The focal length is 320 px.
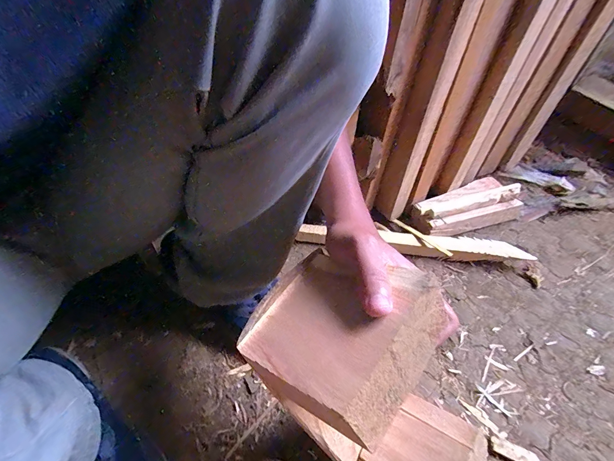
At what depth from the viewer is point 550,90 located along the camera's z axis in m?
0.629

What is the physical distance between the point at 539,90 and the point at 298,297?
688mm

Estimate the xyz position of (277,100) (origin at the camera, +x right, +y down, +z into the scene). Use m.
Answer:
(-0.017, -0.075, 0.186)

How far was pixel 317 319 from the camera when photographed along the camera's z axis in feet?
0.780

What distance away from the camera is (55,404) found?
1.006 ft

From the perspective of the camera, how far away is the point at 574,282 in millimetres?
554

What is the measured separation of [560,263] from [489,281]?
14.1cm

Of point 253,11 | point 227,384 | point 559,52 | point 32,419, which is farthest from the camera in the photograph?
point 559,52

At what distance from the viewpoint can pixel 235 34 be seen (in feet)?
0.520

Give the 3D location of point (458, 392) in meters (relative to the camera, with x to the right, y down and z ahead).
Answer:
(0.211, 0.226, 0.450)

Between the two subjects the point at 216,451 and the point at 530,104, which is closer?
the point at 216,451

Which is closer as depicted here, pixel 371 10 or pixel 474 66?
pixel 371 10

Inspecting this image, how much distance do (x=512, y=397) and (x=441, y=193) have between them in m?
0.369

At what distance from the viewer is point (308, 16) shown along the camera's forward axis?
0.506 ft

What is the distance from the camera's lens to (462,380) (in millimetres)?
460

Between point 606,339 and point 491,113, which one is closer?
point 606,339

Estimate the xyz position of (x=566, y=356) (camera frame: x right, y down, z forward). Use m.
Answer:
(0.380, 0.185, 0.476)

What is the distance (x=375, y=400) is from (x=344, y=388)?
0.022 m

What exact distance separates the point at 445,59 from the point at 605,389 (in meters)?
0.504

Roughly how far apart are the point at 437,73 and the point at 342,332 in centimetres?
41.1

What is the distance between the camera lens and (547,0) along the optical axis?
0.466 m

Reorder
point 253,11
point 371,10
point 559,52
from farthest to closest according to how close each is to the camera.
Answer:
1. point 559,52
2. point 371,10
3. point 253,11

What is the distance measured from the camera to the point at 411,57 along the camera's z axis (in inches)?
17.61
